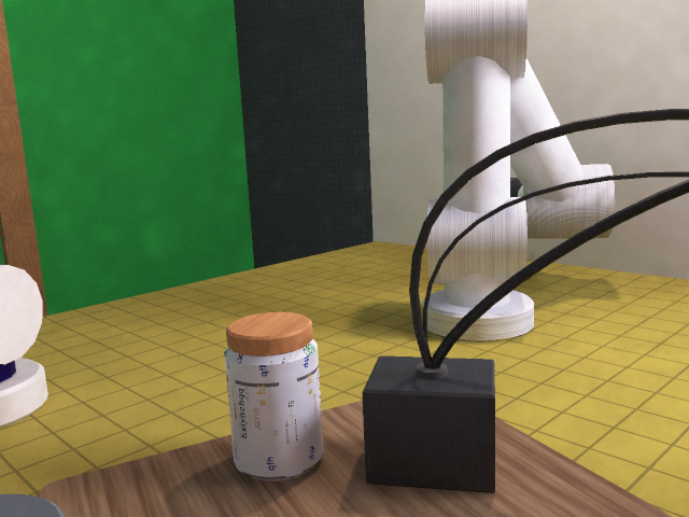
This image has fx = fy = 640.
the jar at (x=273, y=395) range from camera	18.2 inches
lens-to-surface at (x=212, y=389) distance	26.3 inches
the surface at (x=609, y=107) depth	41.3 inches
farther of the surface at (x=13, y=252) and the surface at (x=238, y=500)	the surface at (x=13, y=252)
